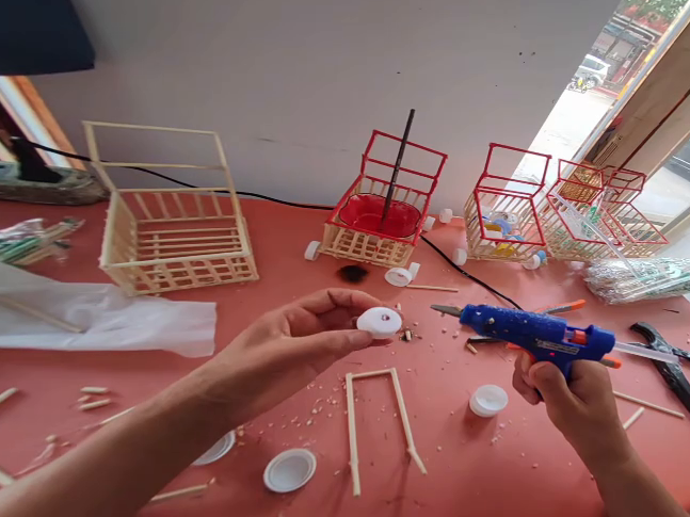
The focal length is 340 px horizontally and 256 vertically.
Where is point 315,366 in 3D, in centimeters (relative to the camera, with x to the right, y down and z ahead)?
(-2.1, 10.7, 27.6)

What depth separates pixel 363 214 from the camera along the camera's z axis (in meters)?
0.468

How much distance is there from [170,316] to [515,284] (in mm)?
383

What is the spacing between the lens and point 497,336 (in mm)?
203

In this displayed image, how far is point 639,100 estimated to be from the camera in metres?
0.402

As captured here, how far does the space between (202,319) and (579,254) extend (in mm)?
489

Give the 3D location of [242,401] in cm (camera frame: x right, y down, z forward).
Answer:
(-6.0, 12.0, 24.6)

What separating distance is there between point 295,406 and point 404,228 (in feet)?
0.938

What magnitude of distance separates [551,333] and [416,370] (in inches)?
7.24

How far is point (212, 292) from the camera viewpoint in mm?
422

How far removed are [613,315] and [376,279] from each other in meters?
0.348

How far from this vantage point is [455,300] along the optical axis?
0.411 m

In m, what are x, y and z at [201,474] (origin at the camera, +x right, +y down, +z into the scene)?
(-0.093, 0.198, 0.277)

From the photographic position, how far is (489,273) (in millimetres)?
455

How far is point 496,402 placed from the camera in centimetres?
28.8

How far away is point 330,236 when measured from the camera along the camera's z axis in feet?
1.403

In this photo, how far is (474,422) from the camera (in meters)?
0.288

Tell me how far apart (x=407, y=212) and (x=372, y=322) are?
0.849 ft
